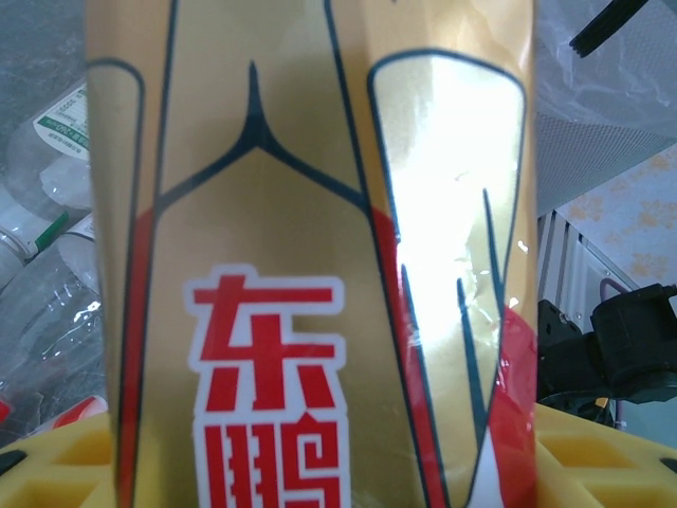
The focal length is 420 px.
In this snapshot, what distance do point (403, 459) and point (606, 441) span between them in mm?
33

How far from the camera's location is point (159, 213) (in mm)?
51

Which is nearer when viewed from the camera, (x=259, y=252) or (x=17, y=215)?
(x=259, y=252)

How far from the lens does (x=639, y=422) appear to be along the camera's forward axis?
50.8cm

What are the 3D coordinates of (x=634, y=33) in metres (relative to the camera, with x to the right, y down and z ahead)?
(0.211, -0.155, 0.290)

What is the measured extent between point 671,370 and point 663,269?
1.316 feet

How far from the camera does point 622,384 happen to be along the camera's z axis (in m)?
0.35

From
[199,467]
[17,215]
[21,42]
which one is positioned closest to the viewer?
[199,467]

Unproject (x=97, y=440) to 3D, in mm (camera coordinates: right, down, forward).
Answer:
(-38, 30, 66)

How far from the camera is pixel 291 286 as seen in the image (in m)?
0.05

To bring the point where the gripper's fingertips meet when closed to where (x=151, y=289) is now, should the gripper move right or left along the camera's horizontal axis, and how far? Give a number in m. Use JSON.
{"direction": "left", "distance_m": 0.024}

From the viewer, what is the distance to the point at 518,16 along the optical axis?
5.6 cm

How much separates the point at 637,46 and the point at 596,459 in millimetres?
344

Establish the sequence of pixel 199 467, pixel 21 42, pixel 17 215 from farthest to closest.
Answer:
1. pixel 21 42
2. pixel 17 215
3. pixel 199 467

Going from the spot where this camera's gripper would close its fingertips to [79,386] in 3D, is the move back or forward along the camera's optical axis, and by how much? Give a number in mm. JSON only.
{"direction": "forward", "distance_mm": 150}

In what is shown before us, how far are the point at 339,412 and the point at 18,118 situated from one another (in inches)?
14.37

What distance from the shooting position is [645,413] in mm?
522

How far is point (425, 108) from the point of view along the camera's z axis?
0.05 m

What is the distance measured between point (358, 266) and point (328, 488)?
0.03m

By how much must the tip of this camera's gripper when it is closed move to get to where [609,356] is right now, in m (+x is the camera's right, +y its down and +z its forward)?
(0.238, 0.053, 0.263)

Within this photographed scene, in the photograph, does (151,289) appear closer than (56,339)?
Yes

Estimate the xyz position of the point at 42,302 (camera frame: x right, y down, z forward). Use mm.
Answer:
(-180, 29, 256)

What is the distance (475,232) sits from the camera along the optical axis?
5.5 centimetres

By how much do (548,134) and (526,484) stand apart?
0.39m

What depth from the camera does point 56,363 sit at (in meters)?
0.24

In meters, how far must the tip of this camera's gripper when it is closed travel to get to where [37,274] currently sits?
0.21

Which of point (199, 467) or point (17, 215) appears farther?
point (17, 215)
